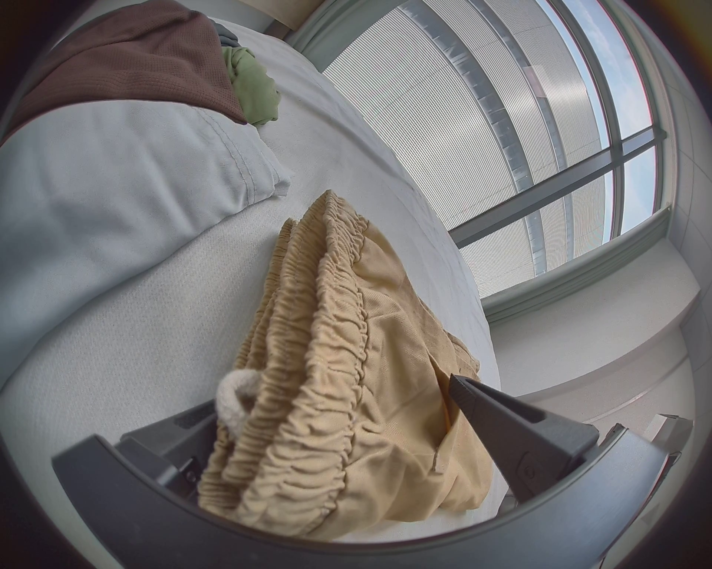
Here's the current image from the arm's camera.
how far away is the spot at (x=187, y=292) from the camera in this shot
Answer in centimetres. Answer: 7.7 cm
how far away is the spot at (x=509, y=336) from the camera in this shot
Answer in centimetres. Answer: 150.0 cm
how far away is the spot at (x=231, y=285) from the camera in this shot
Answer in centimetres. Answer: 9.7 cm
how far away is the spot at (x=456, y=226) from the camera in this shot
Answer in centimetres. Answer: 129.2 cm
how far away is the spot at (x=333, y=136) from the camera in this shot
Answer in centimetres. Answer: 29.2 cm
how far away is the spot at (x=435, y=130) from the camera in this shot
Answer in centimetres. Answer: 83.1 cm
